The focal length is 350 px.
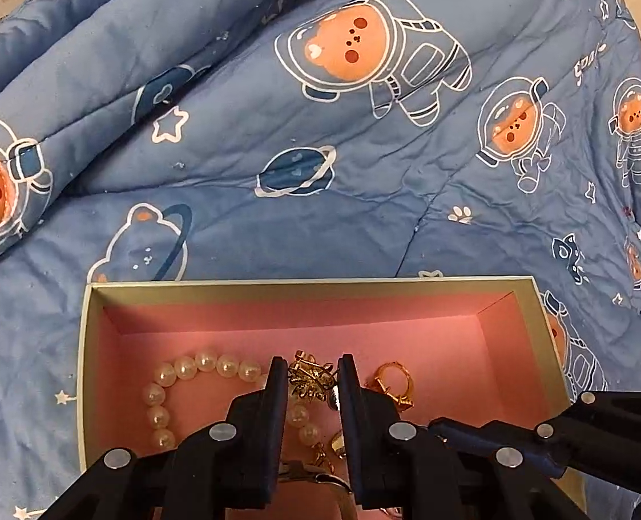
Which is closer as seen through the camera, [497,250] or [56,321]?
[56,321]

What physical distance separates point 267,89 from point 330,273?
100 millimetres

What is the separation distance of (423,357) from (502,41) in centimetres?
19.8

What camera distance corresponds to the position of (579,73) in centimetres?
20.2

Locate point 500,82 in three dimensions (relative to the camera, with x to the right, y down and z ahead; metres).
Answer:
(0.123, -0.122, 0.194)

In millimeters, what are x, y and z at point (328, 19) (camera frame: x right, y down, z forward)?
(5, -128, 154)

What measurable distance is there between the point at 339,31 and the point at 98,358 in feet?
0.592

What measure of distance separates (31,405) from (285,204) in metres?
0.163

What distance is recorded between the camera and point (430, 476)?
0.060 meters

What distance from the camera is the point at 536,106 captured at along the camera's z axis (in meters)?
0.210

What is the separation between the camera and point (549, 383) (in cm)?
14.0

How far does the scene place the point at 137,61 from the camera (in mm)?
121

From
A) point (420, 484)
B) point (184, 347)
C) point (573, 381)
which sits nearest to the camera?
point (420, 484)

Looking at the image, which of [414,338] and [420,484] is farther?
[414,338]

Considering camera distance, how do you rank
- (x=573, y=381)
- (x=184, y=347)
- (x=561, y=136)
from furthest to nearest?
(x=561, y=136)
(x=573, y=381)
(x=184, y=347)

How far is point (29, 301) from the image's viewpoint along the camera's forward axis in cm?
11.6

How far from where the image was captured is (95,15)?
0.104 m

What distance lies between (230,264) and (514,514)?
0.150 meters

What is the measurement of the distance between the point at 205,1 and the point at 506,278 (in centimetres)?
19.2

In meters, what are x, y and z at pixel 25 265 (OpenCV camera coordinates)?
(-0.138, 0.001, 0.122)

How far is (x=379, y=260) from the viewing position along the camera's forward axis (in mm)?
194

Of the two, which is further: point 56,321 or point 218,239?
point 218,239

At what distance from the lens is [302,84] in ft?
0.530
